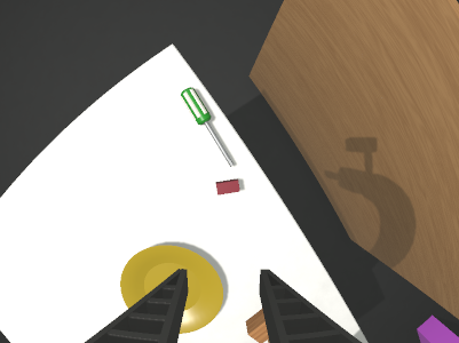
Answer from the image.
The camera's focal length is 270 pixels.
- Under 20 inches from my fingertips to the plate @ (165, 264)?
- yes
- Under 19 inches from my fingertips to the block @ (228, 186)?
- yes
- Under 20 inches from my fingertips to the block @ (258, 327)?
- yes
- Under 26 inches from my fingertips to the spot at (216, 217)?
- yes
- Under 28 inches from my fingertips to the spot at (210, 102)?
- yes
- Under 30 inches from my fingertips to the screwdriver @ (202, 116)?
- yes
